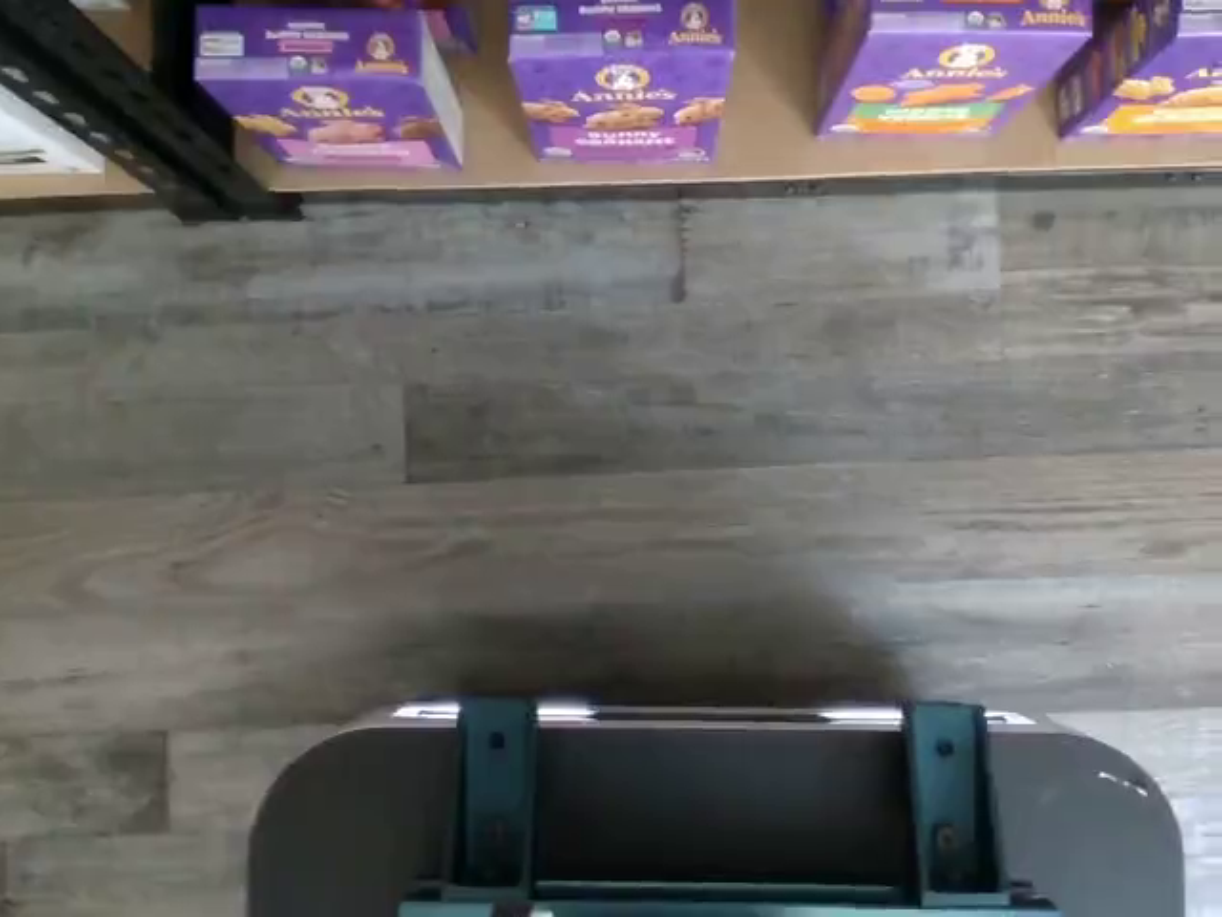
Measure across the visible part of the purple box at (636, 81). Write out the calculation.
Real span ≈ 13.8 cm
Opposite edges: (516, 81), (730, 81)
Apparent span = 730 − 516 = 214 px
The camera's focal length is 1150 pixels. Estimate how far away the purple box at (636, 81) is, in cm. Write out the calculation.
Depth = focal length × real span / apparent span = 1150 × 13.8 / 214 = 74.2 cm
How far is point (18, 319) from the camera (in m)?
0.975
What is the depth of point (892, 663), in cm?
95.0
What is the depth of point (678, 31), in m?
0.708
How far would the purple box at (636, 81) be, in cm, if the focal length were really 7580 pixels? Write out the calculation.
Depth = focal length × real span / apparent span = 7580 × 13.8 / 214 = 488.8 cm
